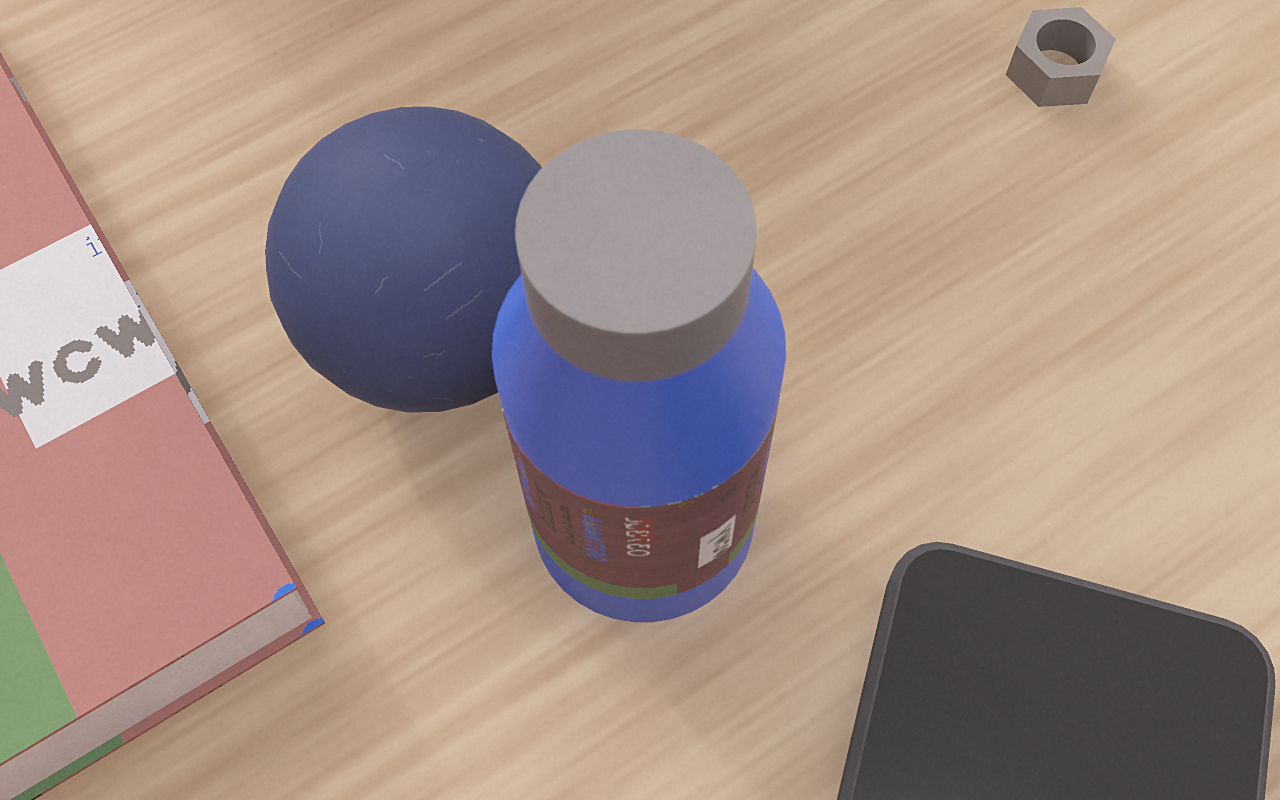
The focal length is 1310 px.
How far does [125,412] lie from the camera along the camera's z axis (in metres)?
0.240

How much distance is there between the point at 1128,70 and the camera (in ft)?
0.980

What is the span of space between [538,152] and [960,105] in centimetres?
9.5

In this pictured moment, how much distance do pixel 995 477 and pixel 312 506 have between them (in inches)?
5.24

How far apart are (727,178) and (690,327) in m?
0.021

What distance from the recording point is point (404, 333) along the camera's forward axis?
0.221m

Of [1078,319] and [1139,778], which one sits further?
[1078,319]

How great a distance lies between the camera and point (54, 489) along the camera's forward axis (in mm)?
233

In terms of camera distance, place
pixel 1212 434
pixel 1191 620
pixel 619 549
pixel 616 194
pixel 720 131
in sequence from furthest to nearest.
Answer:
pixel 720 131, pixel 1212 434, pixel 1191 620, pixel 619 549, pixel 616 194

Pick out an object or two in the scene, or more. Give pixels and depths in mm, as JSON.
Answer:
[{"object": "ball", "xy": [400, 255], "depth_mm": 217}]

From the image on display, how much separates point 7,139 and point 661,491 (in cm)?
16.8

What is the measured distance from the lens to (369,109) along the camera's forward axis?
29.6 centimetres

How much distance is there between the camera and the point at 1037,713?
8.96 inches

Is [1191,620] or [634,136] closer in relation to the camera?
[634,136]

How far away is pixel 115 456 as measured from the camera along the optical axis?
23.6 cm

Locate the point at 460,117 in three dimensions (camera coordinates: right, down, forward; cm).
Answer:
(-3.2, -5.0, 23.4)

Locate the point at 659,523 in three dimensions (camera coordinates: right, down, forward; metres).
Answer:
(0.003, 0.019, 0.197)

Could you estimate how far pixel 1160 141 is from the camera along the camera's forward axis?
290mm
